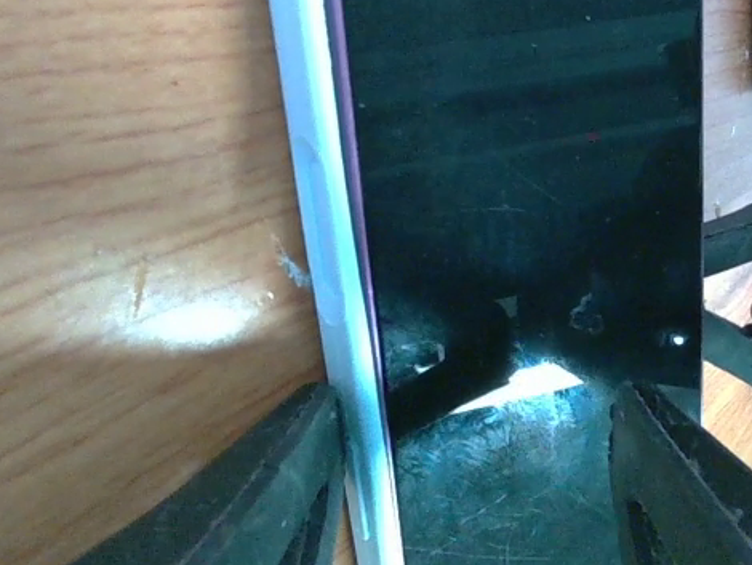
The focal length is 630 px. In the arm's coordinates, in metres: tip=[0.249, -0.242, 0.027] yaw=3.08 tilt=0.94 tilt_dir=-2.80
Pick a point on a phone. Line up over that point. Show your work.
Phone: pixel (485, 13)
Spot straight below the gripper: (468, 418)
Error right in the picture ≈ 0.004 m
Error up in the picture ≈ 0.061 m
Picture right, in the arm's axes = (cos(yaw), sin(yaw)) = (cos(3.08), sin(3.08)) = (-0.998, 0.062)
Picture up, in the arm's axes = (-sin(yaw), cos(yaw)) = (-0.062, -0.998)
Move = error right · picture right + error up · picture up = 0.004 · (-0.998, 0.062) + 0.061 · (-0.062, -0.998) = (-0.008, -0.061) m
Target = tip + move = (0.249, -0.242) + (-0.008, -0.061) = (0.241, -0.303) m
Distance to move = √((-0.008)² + (-0.061)²) = 0.062 m
Lined up already (within 0.02 m)? 0.062 ≥ 0.02, so no
